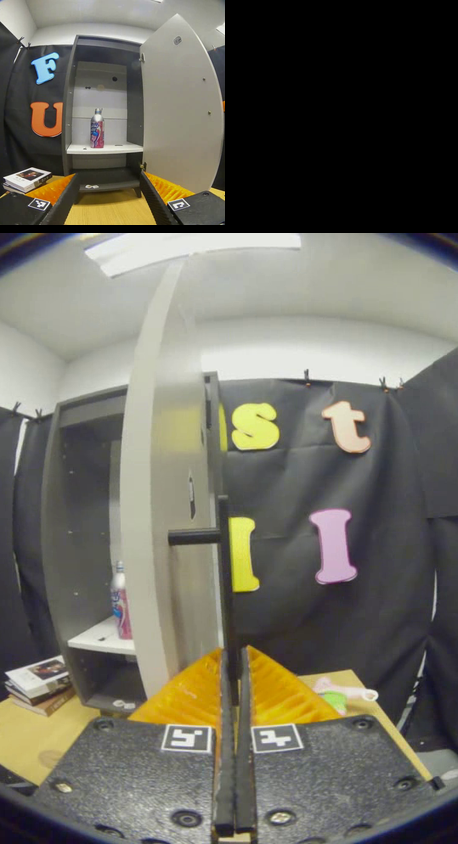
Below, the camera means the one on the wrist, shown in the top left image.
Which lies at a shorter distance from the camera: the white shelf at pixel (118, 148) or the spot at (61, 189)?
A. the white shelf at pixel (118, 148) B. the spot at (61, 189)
B

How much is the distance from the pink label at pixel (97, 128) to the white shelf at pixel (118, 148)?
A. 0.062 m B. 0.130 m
B

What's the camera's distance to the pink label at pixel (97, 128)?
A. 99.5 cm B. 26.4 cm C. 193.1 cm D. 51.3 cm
D

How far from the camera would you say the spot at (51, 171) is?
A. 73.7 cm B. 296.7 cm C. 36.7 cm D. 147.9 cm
A

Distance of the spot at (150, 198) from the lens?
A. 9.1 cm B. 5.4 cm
A

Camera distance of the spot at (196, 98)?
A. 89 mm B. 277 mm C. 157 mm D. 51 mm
B

